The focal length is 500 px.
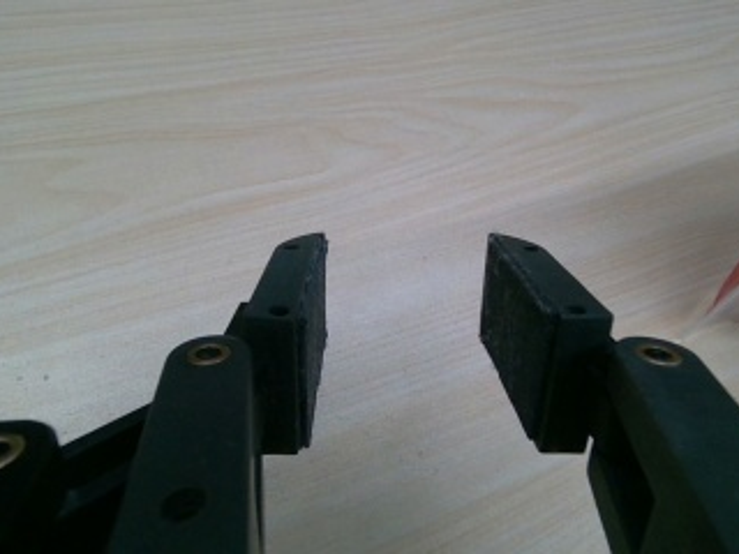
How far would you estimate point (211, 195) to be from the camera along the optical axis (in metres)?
0.180

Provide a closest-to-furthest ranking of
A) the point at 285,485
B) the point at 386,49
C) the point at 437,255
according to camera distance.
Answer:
1. the point at 285,485
2. the point at 437,255
3. the point at 386,49

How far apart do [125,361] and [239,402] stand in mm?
97

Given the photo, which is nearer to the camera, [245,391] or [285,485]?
[245,391]

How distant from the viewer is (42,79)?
0.202 m

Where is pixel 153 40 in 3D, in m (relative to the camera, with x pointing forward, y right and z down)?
(0.223, -0.096, -0.106)

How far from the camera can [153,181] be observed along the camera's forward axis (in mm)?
180

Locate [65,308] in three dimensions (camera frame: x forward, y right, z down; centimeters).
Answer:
(15.1, -9.1, 0.9)

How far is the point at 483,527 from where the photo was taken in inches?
5.10

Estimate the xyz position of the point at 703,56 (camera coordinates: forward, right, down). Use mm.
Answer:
(273, 184, -122)

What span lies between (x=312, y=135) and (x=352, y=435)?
12.1 centimetres

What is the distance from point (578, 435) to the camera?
8.5 centimetres

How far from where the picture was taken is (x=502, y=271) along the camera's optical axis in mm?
101

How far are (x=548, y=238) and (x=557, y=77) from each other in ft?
0.346

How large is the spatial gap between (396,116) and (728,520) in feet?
0.630

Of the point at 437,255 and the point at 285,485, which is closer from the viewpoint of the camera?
the point at 285,485

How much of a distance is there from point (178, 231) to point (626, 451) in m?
0.147

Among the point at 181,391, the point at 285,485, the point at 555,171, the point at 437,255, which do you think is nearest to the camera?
the point at 181,391

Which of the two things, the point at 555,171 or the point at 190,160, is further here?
the point at 555,171

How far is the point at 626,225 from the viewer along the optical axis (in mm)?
196

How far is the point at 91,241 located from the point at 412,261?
10.6 cm

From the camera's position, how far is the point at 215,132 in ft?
0.646

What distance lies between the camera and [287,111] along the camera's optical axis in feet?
0.683
